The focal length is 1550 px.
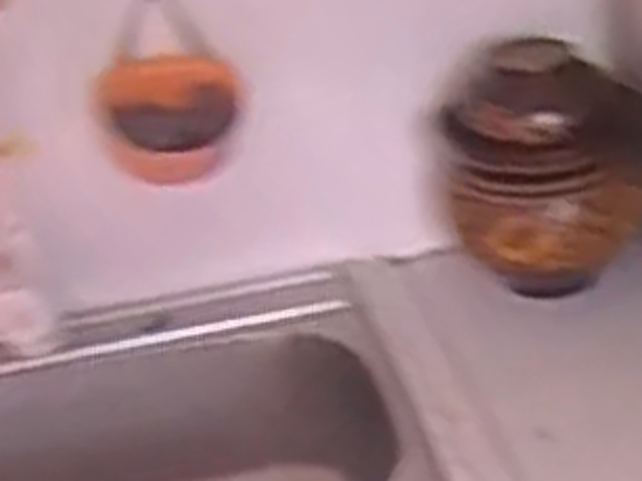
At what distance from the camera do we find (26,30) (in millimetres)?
1306

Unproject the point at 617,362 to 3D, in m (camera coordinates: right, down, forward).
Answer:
(0.241, 0.099, 1.253)

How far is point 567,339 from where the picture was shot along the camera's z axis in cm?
130.5

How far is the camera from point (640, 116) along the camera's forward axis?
1.317 m

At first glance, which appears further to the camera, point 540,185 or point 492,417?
point 540,185

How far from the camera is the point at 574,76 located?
130.9cm

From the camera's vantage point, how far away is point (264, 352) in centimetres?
141.8

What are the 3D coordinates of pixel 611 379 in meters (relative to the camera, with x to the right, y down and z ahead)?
(0.231, 0.111, 1.228)

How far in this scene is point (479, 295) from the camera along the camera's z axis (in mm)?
1423

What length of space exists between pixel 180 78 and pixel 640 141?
399mm

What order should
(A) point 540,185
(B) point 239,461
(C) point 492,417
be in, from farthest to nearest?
(B) point 239,461 > (A) point 540,185 > (C) point 492,417

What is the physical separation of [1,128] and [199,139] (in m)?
0.197

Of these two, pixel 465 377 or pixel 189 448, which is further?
pixel 189 448

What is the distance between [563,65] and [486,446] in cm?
34.1

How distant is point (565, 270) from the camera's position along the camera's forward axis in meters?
1.382

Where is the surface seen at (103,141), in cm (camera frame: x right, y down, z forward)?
(-18.0, -8.2, 129.2)

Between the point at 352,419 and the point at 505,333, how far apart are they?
22.2 cm

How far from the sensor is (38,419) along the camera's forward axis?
4.613 feet

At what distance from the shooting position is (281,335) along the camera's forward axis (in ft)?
4.657

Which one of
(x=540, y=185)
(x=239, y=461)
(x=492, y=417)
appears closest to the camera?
(x=492, y=417)

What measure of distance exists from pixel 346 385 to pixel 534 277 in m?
0.207

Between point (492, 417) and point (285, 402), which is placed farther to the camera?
point (285, 402)

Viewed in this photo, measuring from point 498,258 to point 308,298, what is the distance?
180 mm
